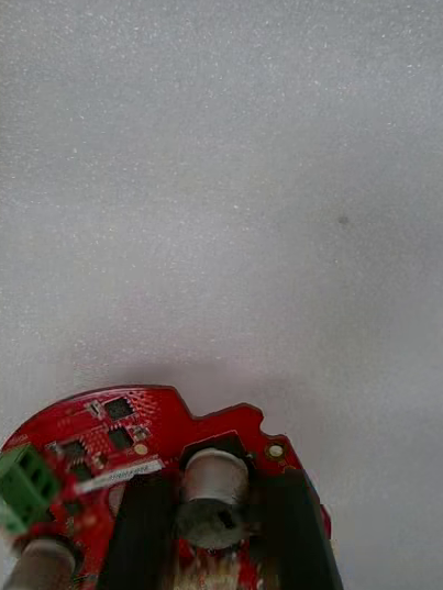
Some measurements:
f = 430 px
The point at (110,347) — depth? 13.0 cm
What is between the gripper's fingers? A silvery cylindrical part on a red circuit board is between the dark fingers.
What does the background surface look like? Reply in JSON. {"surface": "plain, pale grey, finely speckled"}
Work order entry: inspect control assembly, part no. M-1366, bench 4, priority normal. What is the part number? The part number is M-1366.
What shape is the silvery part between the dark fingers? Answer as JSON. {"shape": "cylinder"}
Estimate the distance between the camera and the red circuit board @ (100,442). 10.9 cm
